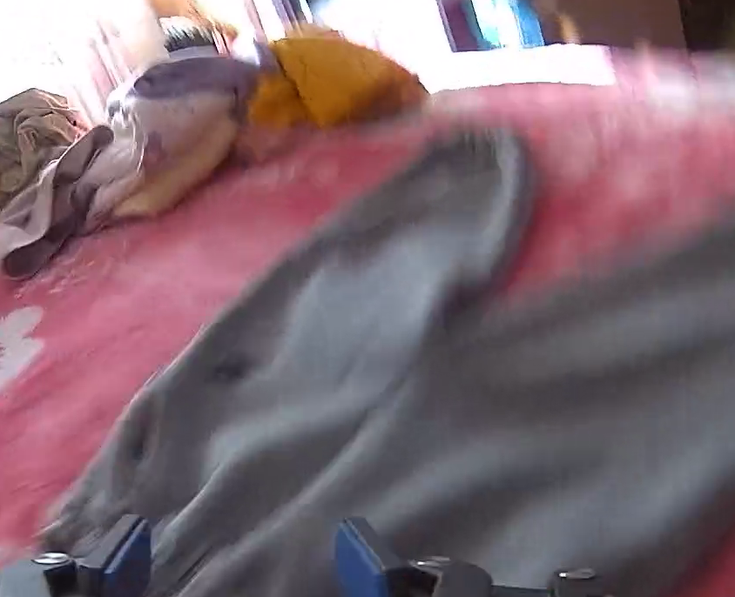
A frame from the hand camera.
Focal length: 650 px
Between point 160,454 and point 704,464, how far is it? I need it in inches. 10.5 inches
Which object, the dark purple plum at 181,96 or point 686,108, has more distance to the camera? I can't see the dark purple plum here.
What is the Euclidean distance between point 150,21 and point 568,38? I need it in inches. 106.1 inches
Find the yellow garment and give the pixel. 328,75
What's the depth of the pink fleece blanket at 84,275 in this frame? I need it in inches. 25.8 inches
